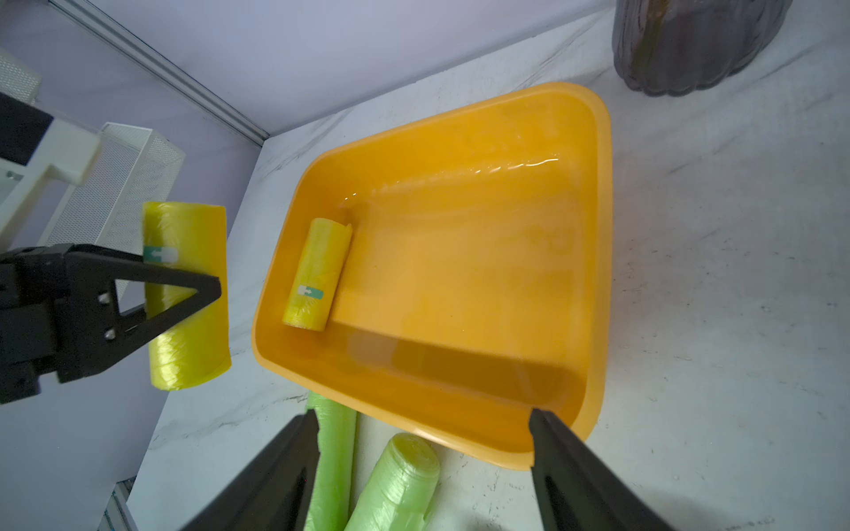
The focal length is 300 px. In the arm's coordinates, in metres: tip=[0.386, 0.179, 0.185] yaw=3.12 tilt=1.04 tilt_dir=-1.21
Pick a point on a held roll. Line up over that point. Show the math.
Held roll: pixel (188, 331)
Spot straight below the gripper: (544, 424)
Offset right in the image: about -0.211 m
Offset up in the image: about 0.056 m
Image right, in the arm's axes = (cos(yaw), sin(yaw)) = (cos(3.12), sin(3.12)) = (-1.000, 0.022)
Image up, in the arm's axes = (-sin(yaw), cos(yaw)) = (-0.022, -1.000)
Move = offset right * image right + offset up * image up = -0.211 * (-1.000, 0.022) + 0.056 * (-0.022, -1.000) = (0.210, -0.061) m
Target = tip + move = (0.386, 0.179) + (0.210, -0.061) = (0.596, 0.118) m
Distance to move = sqrt(0.210^2 + (-0.061)^2) = 0.219 m
Already lined up (within 0.02 m)? 0.219 >= 0.02, so no
